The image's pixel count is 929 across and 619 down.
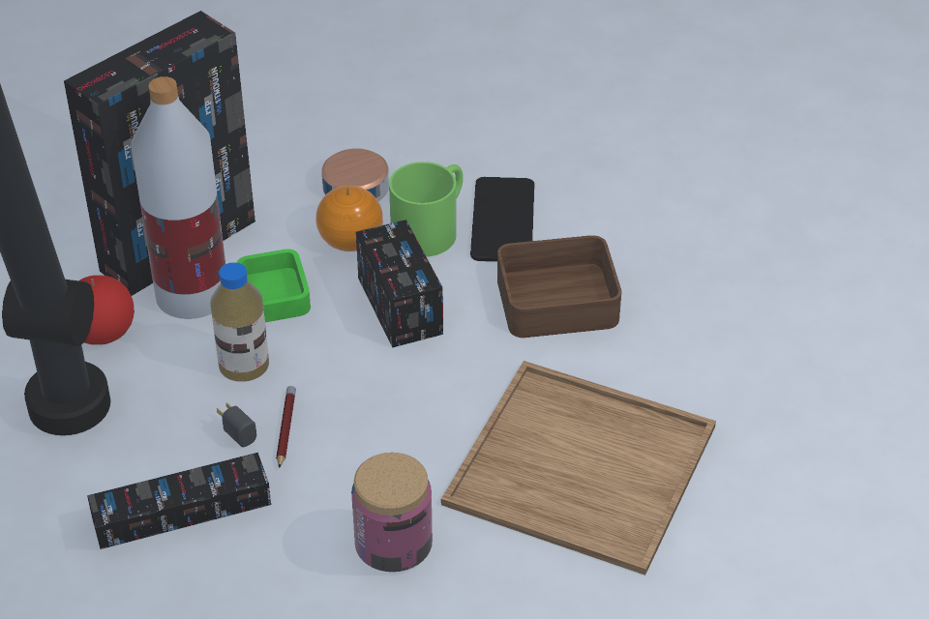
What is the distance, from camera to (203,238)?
207.4 centimetres

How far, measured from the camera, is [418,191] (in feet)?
7.41

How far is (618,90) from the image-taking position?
2475mm

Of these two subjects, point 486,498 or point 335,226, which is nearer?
point 486,498

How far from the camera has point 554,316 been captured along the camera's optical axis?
2.11 meters

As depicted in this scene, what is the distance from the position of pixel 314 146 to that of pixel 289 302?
0.33 meters

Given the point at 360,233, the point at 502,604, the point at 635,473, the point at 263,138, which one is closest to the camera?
the point at 502,604

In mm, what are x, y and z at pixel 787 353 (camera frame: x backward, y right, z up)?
(-2105, 376, -51)

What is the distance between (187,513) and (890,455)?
768 millimetres

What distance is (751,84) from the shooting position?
248.5cm

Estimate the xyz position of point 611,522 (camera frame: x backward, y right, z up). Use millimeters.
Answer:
(-1917, 155, -226)

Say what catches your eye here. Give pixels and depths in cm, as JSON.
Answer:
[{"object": "box", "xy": [118, 115], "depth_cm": 200.8}, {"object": "jar", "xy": [392, 512], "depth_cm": 180.5}]

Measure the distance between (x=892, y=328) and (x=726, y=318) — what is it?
0.20 m

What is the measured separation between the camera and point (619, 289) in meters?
2.12

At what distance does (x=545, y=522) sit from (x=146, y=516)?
0.42 metres

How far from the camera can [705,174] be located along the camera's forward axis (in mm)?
2344

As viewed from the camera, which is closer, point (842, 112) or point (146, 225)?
point (146, 225)

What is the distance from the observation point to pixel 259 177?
2339mm
